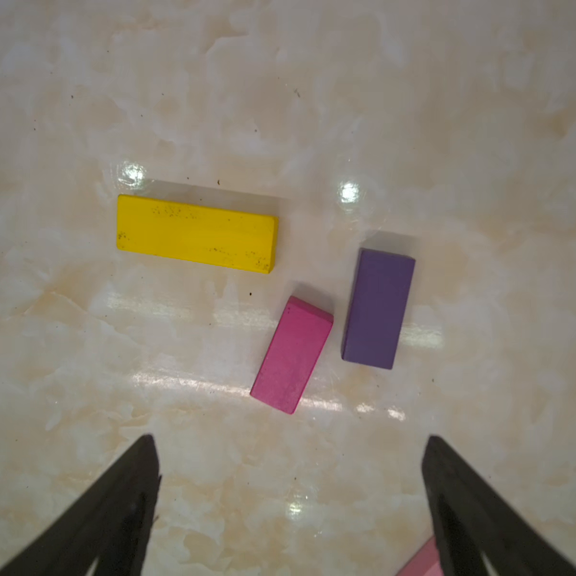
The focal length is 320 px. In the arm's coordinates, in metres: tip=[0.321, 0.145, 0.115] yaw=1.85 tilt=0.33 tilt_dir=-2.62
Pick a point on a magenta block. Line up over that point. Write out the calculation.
Magenta block: at (305, 325)
Where the gripper would land: (313, 348)
Offset right in the image: about -0.006 m
Offset up in the image: about 0.013 m
Image right, in the arm's axes = (cos(yaw), sin(yaw)) = (cos(1.85), sin(1.85)) = (-0.276, 0.961)
Image up, in the arm's axes = (-sin(yaw), cos(yaw)) = (-0.961, -0.276)
Move = offset right * image right + offset up * image up = -0.006 * (-0.276, 0.961) + 0.013 * (-0.961, -0.276) = (-0.011, -0.009) m
New position = tip + move = (0.321, 0.145) + (-0.011, -0.009) = (0.310, 0.136) m
Distance to move = sqrt((-0.011)^2 + (-0.009)^2) = 0.014 m
Already lined up (within 0.02 m)? 0.014 < 0.02, so yes
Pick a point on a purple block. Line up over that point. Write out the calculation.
Purple block: at (385, 270)
Where the gripper would land: (313, 348)
Offset right in the image: about 0.038 m
Offset up in the image: about 0.043 m
Image right, in the arm's axes = (cos(yaw), sin(yaw)) = (cos(1.85), sin(1.85)) = (-0.276, 0.961)
Image up, in the arm's axes = (-sin(yaw), cos(yaw)) = (-0.961, -0.276)
Move = offset right * image right + offset up * image up = 0.038 * (-0.276, 0.961) + 0.043 * (-0.961, -0.276) = (-0.052, 0.025) m
New position = tip + move = (0.321, 0.145) + (-0.052, 0.025) = (0.269, 0.170) m
Distance to move = sqrt((-0.052)^2 + 0.025^2) = 0.058 m
Already lined up (within 0.02 m)? 0.058 >= 0.02, so no
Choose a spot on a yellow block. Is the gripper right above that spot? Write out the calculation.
Yellow block: at (202, 234)
Where the gripper would land: (313, 348)
Offset right in the image: about -0.064 m
Offset up in the image: about 0.061 m
Image right, in the arm's axes = (cos(yaw), sin(yaw)) = (cos(1.85), sin(1.85)) = (-0.276, 0.961)
Image up, in the arm's axes = (-sin(yaw), cos(yaw)) = (-0.961, -0.276)
Move = offset right * image right + offset up * image up = -0.064 * (-0.276, 0.961) + 0.061 * (-0.961, -0.276) = (-0.041, -0.078) m
New position = tip + move = (0.321, 0.145) + (-0.041, -0.078) = (0.280, 0.067) m
Distance to move = sqrt((-0.041)^2 + (-0.078)^2) = 0.088 m
Lined up (within 0.02 m)? 0.088 >= 0.02, so no
